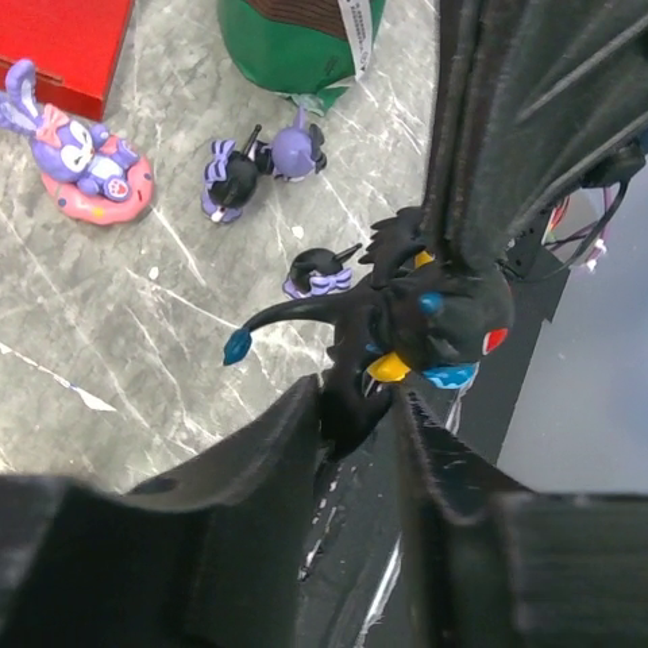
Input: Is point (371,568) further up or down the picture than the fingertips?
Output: down
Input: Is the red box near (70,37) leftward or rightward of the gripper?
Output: left
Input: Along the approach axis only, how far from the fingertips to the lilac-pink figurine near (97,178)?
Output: 184 mm
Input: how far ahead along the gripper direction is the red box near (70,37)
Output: 265 mm
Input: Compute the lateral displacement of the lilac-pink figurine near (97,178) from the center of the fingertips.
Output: left by 163 mm
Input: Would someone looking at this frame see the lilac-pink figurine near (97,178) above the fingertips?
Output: yes
